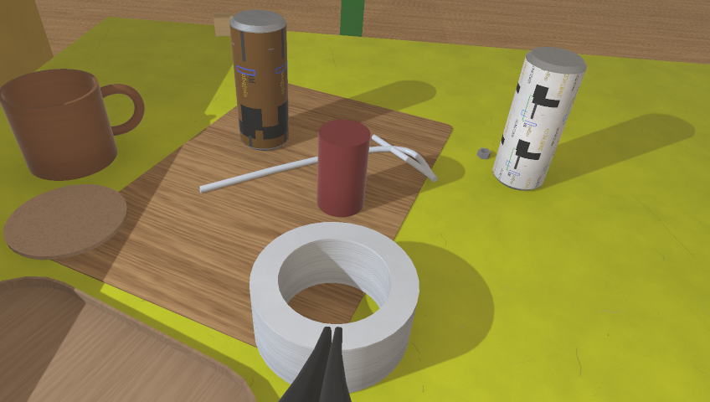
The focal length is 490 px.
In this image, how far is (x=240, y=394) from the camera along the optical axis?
1.006ft

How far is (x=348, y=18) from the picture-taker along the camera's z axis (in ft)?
6.919

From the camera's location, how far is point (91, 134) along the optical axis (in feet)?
1.503

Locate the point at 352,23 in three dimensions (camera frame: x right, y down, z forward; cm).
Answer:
(-1.3, -77.1, 212.4)

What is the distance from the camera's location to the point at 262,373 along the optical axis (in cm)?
32.2

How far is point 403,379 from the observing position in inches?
12.80

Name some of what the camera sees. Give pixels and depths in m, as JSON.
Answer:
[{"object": "cylinder", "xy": [342, 167], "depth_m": 0.413}, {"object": "mug", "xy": [67, 126], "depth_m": 0.438}, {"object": "can", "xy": [537, 116], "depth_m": 0.446}, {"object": "nut", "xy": [484, 153], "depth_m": 0.540}, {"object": "coaster", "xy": [65, 222], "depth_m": 0.414}]

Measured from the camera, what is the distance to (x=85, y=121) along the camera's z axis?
448mm

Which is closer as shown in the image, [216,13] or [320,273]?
[320,273]

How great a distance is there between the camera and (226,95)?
62.1 cm

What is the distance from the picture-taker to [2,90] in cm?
44.0

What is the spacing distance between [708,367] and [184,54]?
701mm

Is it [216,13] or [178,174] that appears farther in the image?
[216,13]

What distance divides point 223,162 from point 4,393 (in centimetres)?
27.1

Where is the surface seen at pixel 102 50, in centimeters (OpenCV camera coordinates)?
(-36.4, -21.7, 70.3)

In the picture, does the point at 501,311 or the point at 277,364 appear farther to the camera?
the point at 501,311

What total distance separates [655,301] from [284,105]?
1.246 ft

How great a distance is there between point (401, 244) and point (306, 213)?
9.3cm
